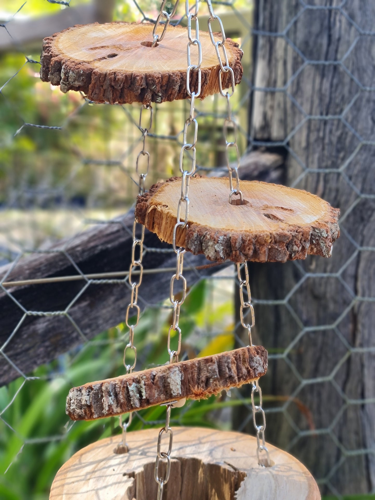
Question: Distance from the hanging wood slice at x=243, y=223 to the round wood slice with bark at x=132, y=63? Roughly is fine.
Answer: 14 centimeters

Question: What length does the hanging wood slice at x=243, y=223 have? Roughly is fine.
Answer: 14 centimeters

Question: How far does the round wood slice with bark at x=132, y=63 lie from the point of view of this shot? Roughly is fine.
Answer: 52 centimeters

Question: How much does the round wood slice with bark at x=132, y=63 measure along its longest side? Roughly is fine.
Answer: 14 centimeters

